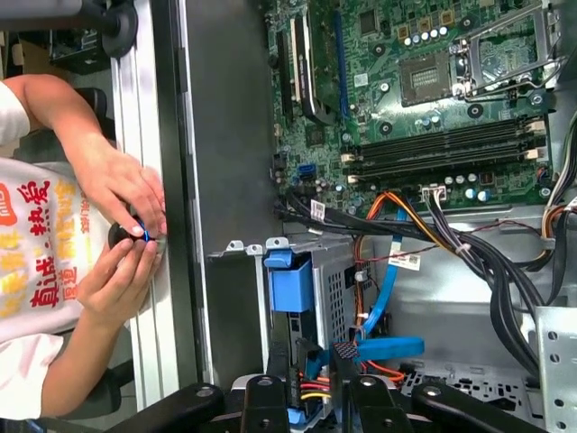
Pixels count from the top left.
[request] From the camera's point of view, is pixel (55, 351) or pixel (225, 80) farther away?
[reply] pixel (55, 351)
[request] What's the camera depth reading for pixel (331, 69) in inches? Number only.
[reply] 12.8
[request] Give the depth of pixel (171, 76) relative to the camera. [inches] Number only.
[reply] 9.8
[request] Which is at less depth: pixel (507, 161) or pixel (32, 103)?
[reply] pixel (507, 161)
[request] Give me the range from the camera to pixel (232, 350). [inches] Number only.
[reply] 11.4
